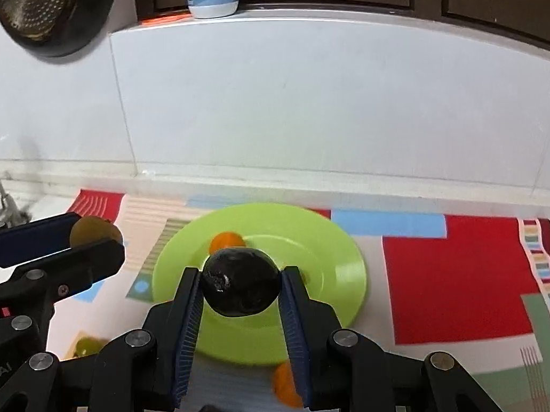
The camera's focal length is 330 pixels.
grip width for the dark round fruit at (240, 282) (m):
0.03
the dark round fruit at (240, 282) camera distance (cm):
11
